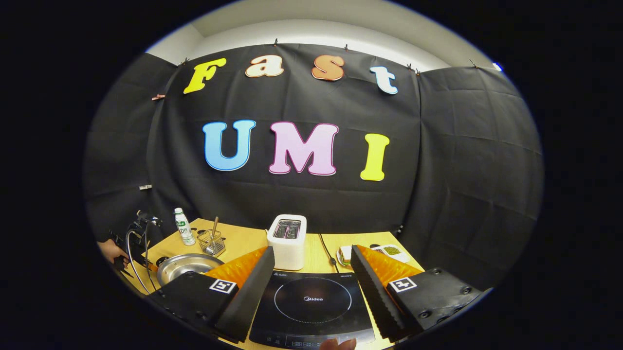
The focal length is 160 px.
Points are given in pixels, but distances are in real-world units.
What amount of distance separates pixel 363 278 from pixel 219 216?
38.39 inches

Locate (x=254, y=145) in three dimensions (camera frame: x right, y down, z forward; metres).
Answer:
(-0.328, -0.221, 0.850)

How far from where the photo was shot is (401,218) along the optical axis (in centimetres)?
101.5

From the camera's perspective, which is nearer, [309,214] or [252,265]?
[252,265]

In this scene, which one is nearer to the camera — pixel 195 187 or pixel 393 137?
pixel 195 187

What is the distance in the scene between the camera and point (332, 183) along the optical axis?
928 millimetres

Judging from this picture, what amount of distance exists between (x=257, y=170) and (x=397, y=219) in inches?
41.17

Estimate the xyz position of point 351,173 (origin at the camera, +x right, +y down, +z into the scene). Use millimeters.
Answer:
(238, -34, 929)

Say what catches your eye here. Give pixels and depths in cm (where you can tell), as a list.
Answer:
- white toaster (287,241): 46.5 cm
- pot (188,267)
- cooktop (312,301)

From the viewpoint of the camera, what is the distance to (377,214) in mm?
986

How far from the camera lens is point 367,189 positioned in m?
0.951

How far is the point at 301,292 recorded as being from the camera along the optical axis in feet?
1.097

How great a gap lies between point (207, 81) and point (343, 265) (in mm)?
1422

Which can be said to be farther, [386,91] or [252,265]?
[386,91]

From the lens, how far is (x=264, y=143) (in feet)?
2.813

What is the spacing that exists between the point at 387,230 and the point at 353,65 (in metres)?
1.426

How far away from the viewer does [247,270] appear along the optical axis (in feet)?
0.303

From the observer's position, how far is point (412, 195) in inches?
38.76
